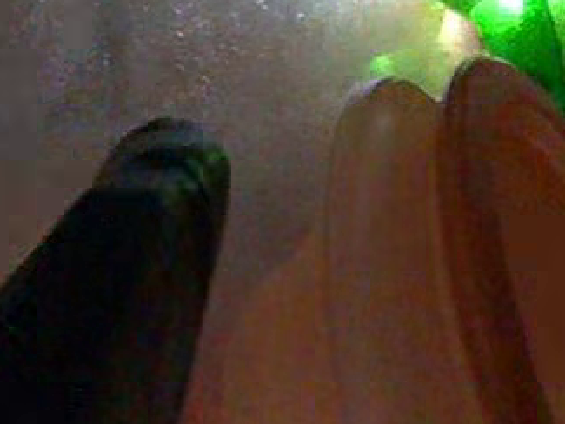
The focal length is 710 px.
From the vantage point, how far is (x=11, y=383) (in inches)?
2.51

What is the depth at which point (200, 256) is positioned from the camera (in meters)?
0.09

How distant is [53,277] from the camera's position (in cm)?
7.0

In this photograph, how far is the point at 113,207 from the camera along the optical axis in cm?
7.6

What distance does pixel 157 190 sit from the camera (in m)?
0.08

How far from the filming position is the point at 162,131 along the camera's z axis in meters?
0.09

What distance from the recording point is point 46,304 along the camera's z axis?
0.07 metres

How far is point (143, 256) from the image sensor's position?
74 millimetres
